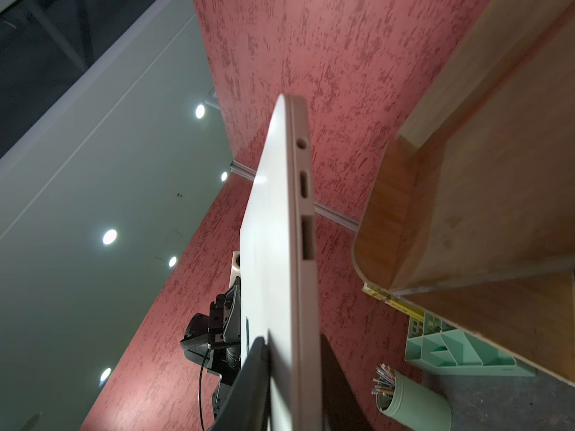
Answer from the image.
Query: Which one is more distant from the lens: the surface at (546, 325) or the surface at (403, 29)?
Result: surface at (403, 29)
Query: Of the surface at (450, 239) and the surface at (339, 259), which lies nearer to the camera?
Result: surface at (450, 239)
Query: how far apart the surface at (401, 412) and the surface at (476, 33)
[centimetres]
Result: 77.5
